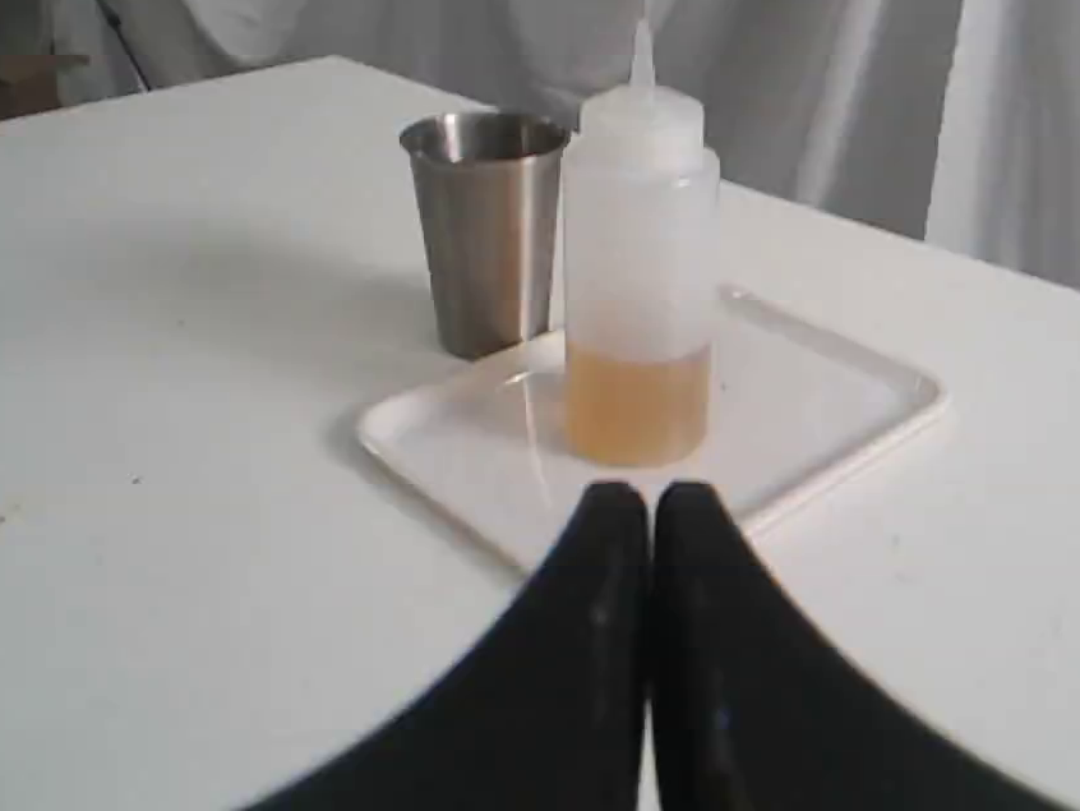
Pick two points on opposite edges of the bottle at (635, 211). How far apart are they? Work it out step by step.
Real size ≈ 6.7 cm
Edges: (564, 211), (715, 211)
Size in pixels = 715 - 564 = 151 px
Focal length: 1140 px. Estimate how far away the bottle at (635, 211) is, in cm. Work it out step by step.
Depth = focal length * real size / size in pixels = 1140 * 6.7 / 151 = 50.6 cm
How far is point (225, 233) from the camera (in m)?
0.765
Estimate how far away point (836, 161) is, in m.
1.389
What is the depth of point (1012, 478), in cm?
56.3
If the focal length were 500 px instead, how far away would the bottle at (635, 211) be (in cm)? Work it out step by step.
Depth = focal length * real size / size in pixels = 500 * 6.7 / 151 = 22.2 cm
